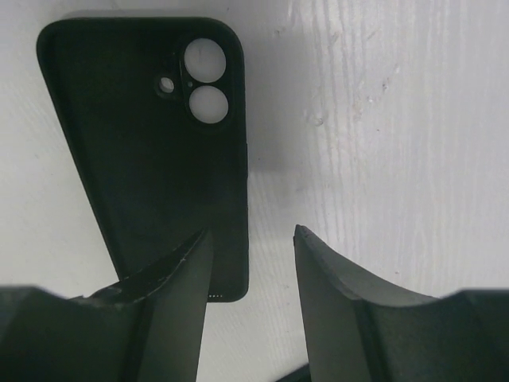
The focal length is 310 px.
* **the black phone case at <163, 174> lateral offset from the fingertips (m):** left 0.043
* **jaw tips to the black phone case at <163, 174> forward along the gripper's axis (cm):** 2.0
